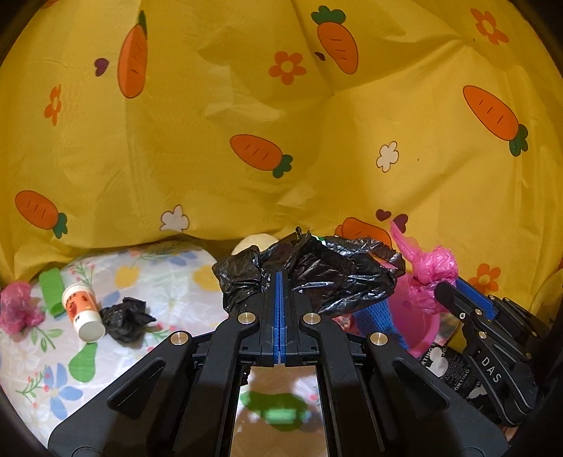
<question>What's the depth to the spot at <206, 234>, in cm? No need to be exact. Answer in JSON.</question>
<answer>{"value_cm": 46}</answer>
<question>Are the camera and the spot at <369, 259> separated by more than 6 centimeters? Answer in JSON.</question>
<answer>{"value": true}</answer>
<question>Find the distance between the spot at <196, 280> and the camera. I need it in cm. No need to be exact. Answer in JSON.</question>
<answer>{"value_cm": 38}</answer>
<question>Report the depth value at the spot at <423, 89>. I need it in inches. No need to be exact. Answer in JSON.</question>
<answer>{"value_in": 12}</answer>
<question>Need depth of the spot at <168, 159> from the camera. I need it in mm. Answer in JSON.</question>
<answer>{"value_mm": 343}</answer>
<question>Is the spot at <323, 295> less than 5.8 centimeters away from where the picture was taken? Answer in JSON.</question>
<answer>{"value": false}</answer>
